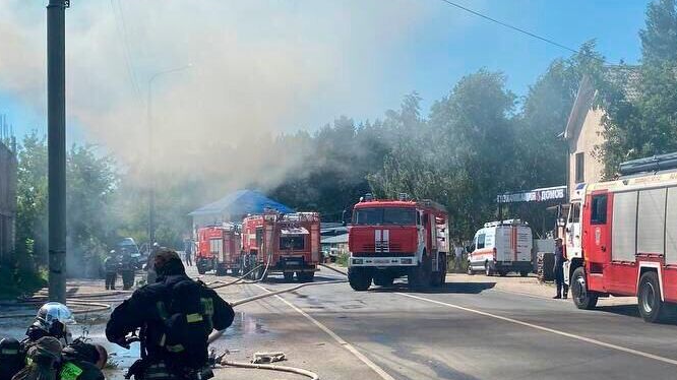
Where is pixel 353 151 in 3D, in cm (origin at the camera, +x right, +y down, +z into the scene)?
(97, -244, 6285)

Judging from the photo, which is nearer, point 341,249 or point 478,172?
point 478,172

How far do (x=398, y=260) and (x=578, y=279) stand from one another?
29.2ft

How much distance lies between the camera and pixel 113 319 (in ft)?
20.0

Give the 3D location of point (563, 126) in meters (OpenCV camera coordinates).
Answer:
(14.05, -3.96, 60.43)

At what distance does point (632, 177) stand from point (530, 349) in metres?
7.29

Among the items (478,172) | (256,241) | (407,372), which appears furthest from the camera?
(478,172)

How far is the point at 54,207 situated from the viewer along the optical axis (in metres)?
12.1

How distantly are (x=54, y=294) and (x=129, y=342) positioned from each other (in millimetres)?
5847

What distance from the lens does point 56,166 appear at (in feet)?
40.0

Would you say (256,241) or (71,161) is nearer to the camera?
(256,241)

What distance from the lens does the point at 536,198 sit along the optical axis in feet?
147

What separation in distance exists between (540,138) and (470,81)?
222 inches

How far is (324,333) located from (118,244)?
94.7ft

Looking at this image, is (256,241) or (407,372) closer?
(407,372)

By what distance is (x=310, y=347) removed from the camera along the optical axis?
14.7 meters

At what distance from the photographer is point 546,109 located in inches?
2406

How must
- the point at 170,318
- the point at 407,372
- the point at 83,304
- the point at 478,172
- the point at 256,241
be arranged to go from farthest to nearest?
1. the point at 478,172
2. the point at 256,241
3. the point at 83,304
4. the point at 407,372
5. the point at 170,318

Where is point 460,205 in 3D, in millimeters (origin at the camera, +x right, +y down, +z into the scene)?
(6723, 865, 53190)

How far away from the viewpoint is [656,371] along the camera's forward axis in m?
11.6

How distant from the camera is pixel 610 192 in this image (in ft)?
67.8

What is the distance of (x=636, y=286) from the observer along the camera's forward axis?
1948 cm

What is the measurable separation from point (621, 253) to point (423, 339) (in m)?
6.54
